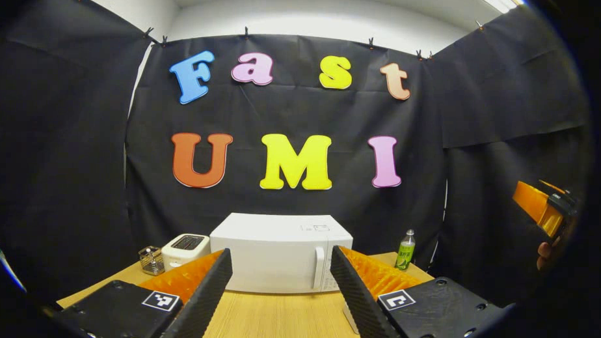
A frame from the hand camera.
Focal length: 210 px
Estimate the distance from the camera to the spot at pixel (255, 177). 94.4 cm.
Give me the depth of the toaster at (185, 249). 52.6 cm.
Along the camera's optical axis, how much farther is the spot at pixel (296, 64) than the white microwave at (280, 252)? 48.7 cm.
how far between the spot at pixel (246, 19) and the toaster at (185, 249) 154.3 cm.
What's the distance to the spot at pixel (265, 304) from the camera position? 46.7 cm.
nearer the camera? the spot at pixel (298, 316) or the spot at pixel (336, 56) The spot at pixel (298, 316).
Work out how far the spot at pixel (441, 77) is from the camera's viewpoint. 96.4 cm.
What depth does the camera see the spot at pixel (246, 19) at? 105.1 cm.
